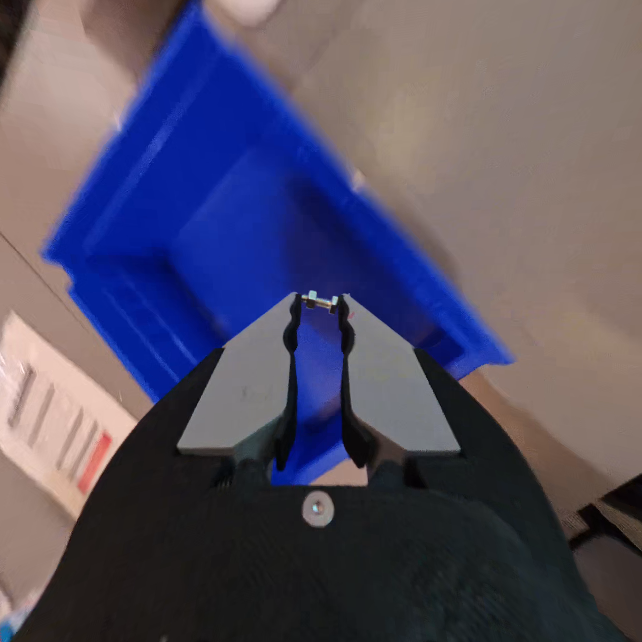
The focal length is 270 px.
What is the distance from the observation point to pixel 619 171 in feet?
0.67

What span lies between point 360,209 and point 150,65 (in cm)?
29.9

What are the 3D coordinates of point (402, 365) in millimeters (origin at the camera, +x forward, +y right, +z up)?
(87, 26, -14)

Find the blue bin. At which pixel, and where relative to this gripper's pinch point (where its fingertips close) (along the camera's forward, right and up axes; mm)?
(215, 222), offset (136, -113, 91)

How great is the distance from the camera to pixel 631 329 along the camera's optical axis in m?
0.22

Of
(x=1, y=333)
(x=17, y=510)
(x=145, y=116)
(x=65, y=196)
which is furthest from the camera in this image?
(x=17, y=510)

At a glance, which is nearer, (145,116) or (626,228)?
(145,116)

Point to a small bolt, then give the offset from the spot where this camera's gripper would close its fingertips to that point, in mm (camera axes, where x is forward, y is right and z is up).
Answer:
(320, 304), offset (-15, 0, -6)

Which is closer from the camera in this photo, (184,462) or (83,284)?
(184,462)

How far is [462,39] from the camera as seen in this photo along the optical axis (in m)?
0.21

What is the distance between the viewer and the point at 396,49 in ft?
0.74

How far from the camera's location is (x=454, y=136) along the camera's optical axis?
0.743ft

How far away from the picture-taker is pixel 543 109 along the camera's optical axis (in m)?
0.21

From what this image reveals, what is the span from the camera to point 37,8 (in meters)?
0.30

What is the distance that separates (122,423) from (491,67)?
1.791 feet

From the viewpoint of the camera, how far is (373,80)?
0.23 m

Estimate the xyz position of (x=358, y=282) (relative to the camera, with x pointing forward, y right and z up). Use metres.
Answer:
(0.262, 0.036, 0.037)

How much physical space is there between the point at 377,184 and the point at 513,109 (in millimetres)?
115

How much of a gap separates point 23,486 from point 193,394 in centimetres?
61.1
